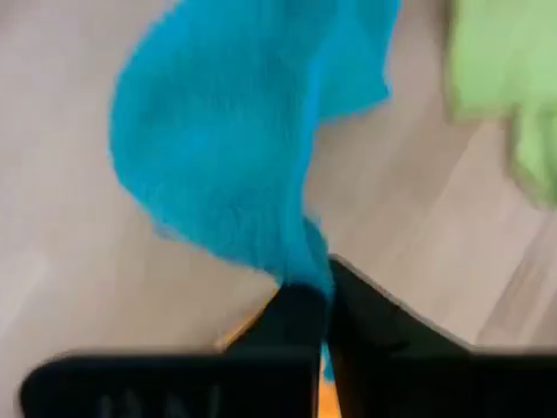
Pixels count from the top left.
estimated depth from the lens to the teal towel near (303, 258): 4 inches.
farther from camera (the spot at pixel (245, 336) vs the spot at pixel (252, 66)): The spot at pixel (252, 66).
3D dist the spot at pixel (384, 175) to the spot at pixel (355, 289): 8 inches.
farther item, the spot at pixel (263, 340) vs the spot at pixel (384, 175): The spot at pixel (384, 175).
